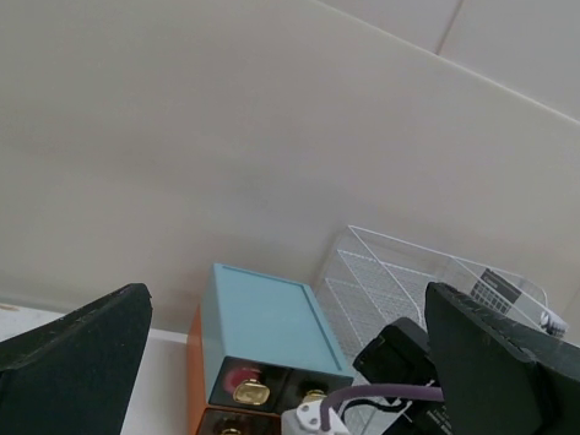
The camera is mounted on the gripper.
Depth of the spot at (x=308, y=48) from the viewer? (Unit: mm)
Roughly 695 millimeters.
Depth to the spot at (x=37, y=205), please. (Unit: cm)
The depth is 69.1 centimeters.
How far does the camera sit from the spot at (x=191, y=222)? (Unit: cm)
Around 75.0 centimeters.
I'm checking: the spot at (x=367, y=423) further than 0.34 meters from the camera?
yep
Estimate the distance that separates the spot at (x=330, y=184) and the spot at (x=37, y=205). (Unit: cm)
About 43.6 centimeters.
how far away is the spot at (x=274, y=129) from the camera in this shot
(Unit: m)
Its depth is about 0.726 meters.
